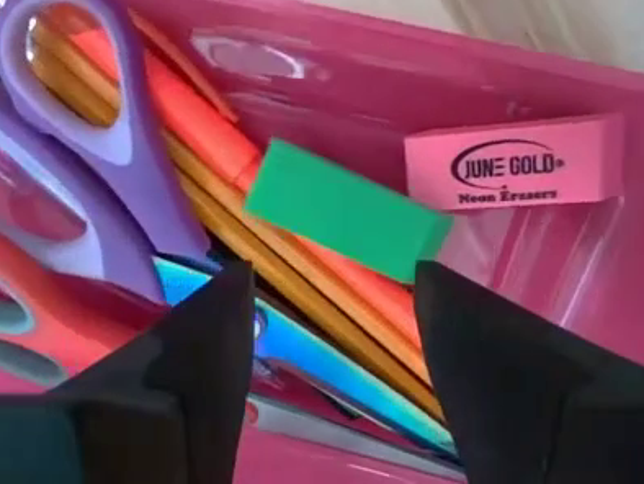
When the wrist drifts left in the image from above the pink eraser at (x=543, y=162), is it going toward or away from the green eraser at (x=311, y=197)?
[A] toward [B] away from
A
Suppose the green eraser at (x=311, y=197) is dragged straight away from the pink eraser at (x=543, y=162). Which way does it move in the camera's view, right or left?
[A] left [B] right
A
